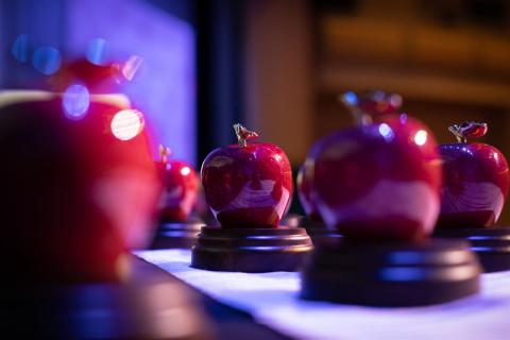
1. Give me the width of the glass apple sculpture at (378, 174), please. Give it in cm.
Approximately 8.3cm
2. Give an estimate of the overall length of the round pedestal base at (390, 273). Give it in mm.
Approximately 109mm
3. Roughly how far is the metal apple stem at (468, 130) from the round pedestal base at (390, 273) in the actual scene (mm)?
Approximately 240mm
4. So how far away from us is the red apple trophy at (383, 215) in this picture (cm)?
Approximately 59.1cm
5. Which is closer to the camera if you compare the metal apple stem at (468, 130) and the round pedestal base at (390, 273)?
The round pedestal base
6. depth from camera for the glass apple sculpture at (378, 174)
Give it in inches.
Approximately 23.2in
